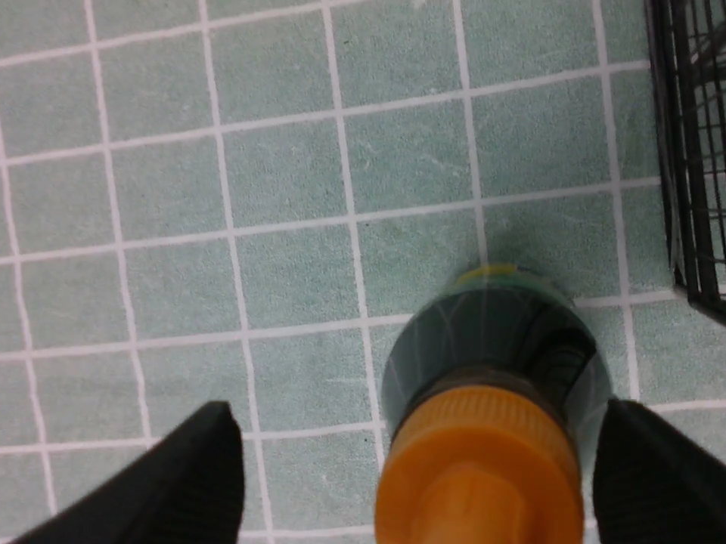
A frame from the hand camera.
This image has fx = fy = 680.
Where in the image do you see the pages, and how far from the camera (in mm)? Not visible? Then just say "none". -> none
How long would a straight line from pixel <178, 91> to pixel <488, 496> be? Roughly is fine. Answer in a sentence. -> The 3D distance between pixel <178, 91> and pixel <488, 496> comes to 226 mm.
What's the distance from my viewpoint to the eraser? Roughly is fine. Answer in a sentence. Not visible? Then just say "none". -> none
